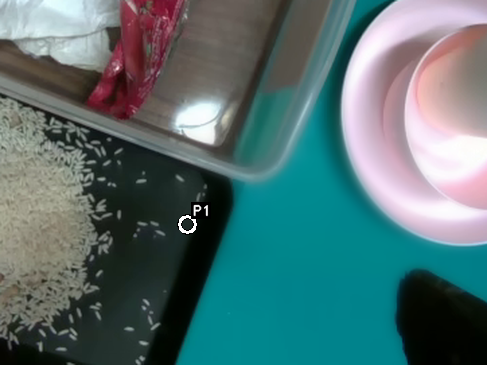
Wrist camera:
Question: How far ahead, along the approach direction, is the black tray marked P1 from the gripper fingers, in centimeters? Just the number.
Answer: 17.4

